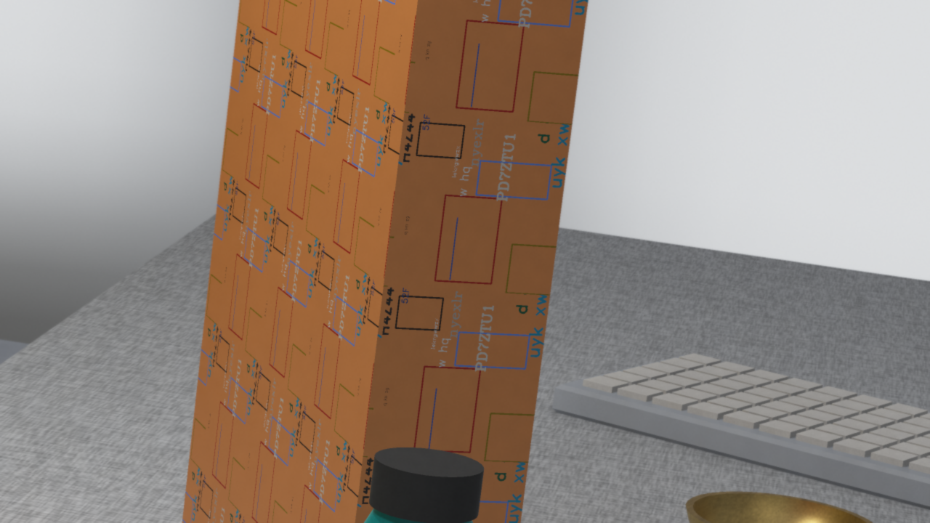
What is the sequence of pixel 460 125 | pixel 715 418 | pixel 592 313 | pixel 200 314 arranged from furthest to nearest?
pixel 592 313
pixel 200 314
pixel 715 418
pixel 460 125

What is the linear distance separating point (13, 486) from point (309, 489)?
10.84 inches

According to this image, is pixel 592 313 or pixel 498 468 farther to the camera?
pixel 592 313

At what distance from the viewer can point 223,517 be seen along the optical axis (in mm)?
1133

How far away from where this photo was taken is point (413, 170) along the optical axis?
3.203 feet

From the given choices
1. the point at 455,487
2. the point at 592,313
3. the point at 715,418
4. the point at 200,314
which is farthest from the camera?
the point at 592,313

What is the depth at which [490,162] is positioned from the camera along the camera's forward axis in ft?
3.228

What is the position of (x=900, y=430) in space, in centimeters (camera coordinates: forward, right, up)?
(150.6, 20.4, -7.9)

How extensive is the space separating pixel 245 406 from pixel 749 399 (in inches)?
18.36

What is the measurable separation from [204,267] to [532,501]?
1.511 ft

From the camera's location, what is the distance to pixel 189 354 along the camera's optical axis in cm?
155.5

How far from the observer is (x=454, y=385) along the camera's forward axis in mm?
996

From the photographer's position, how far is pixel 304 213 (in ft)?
3.483

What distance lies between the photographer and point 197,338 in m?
1.595

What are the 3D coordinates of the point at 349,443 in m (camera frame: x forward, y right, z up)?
(1.004, -0.036, -0.057)

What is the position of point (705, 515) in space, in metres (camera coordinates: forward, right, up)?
(1.310, 0.098, -0.104)

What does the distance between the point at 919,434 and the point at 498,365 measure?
0.546 metres

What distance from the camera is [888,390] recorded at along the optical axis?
1.675 meters

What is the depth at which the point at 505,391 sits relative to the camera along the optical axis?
3.287 feet

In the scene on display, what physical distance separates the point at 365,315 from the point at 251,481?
0.424 ft

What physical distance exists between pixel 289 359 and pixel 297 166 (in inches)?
2.54

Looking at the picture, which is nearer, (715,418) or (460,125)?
(460,125)

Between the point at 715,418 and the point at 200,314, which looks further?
the point at 200,314
